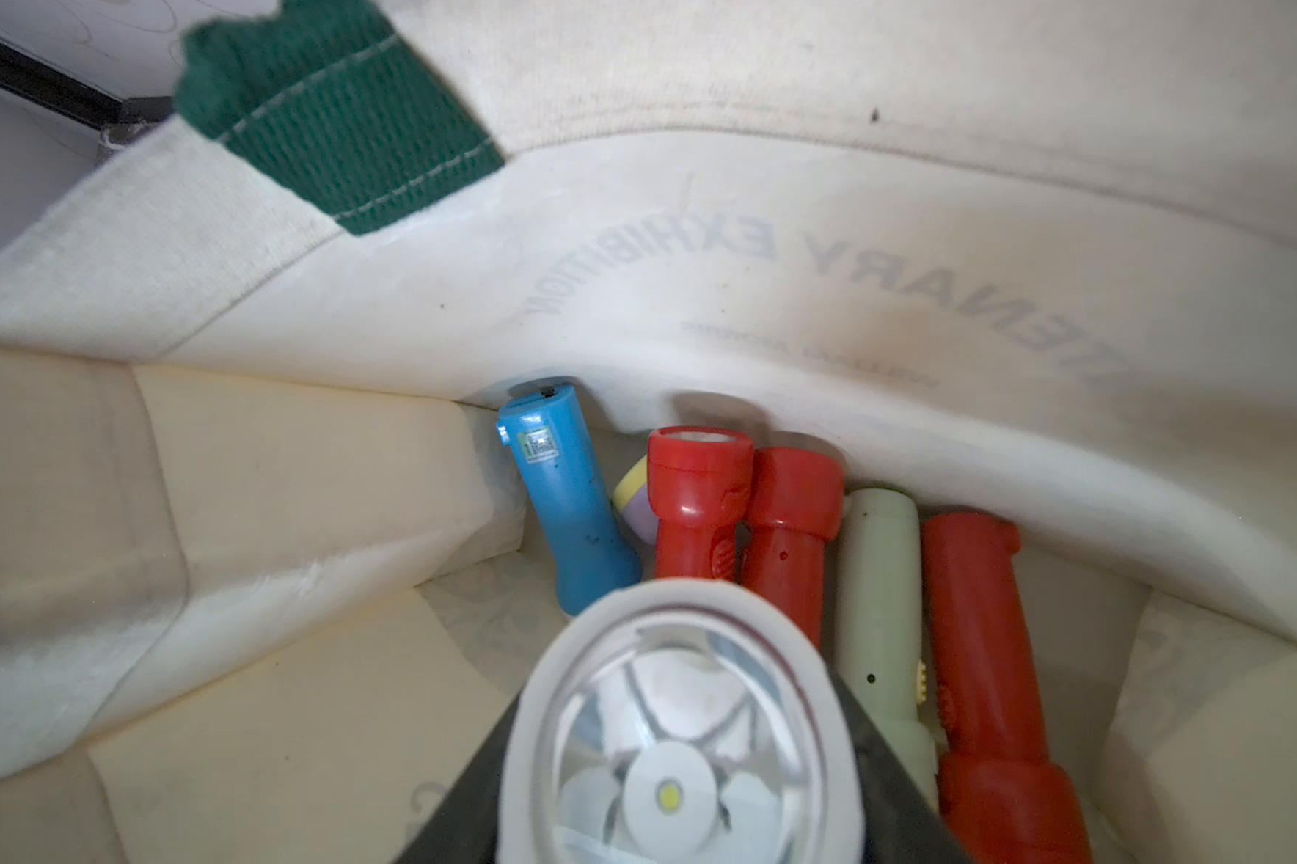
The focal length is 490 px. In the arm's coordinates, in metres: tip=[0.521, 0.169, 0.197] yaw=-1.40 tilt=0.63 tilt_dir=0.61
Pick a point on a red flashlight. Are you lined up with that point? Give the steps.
Red flashlight: at (700, 458)
Spot straight below the gripper: (683, 702)
Offset right in the image: about -0.022 m (measured in the arm's xy plane; from this camera angle, the point appears right of the landing spot)
Offset up in the image: about 0.046 m
Image right, in the arm's axes = (cos(yaw), sin(yaw)) = (cos(-1.40), sin(-1.40)) = (0.170, -0.985)
Image up, in the arm's axes = (-sin(yaw), cos(yaw)) = (0.985, 0.170)
Move = offset right * image right + offset up * image up = -0.022 * (0.170, -0.985) + 0.046 * (0.985, 0.170) = (0.042, 0.029) m
New position = tip + move = (0.521, 0.169) + (0.042, 0.029) = (0.563, 0.198) m
Length of the move = sqrt(0.042^2 + 0.029^2) = 0.051 m
Lined up (within 0.02 m)? 0.051 >= 0.02, so no
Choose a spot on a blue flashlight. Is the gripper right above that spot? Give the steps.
Blue flashlight: at (543, 431)
Spot straight below the gripper: (683, 702)
Offset right in the image: about -0.097 m
Offset up in the image: about 0.058 m
Image right, in the arm's axes = (cos(yaw), sin(yaw)) = (cos(-1.40), sin(-1.40)) = (0.170, -0.985)
Image up, in the arm's axes = (-sin(yaw), cos(yaw)) = (0.985, 0.170)
Move = offset right * image right + offset up * image up = -0.097 * (0.170, -0.985) + 0.058 * (0.985, 0.170) = (0.041, 0.105) m
New position = tip + move = (0.521, 0.169) + (0.041, 0.105) = (0.562, 0.274) m
Length of the move = sqrt(0.041^2 + 0.105^2) = 0.113 m
Lined up (within 0.02 m)? 0.113 >= 0.02, so no
